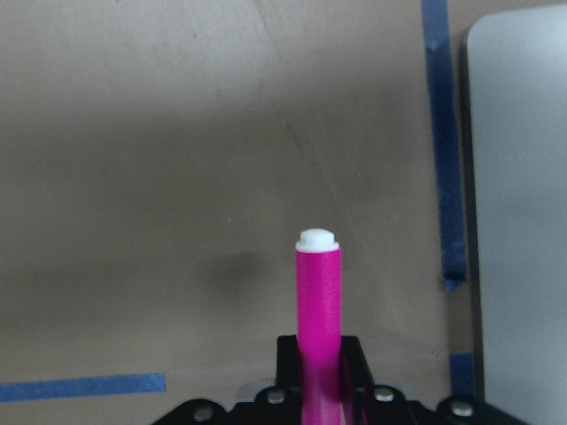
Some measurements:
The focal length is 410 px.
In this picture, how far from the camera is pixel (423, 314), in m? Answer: 0.185
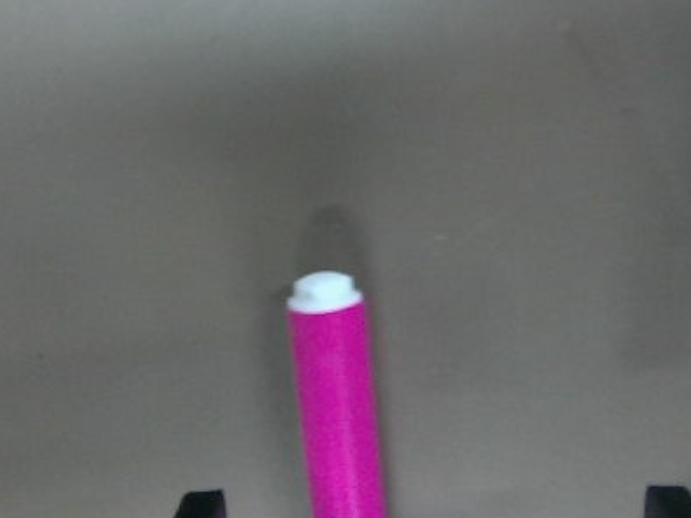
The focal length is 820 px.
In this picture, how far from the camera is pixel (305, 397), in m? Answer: 0.178
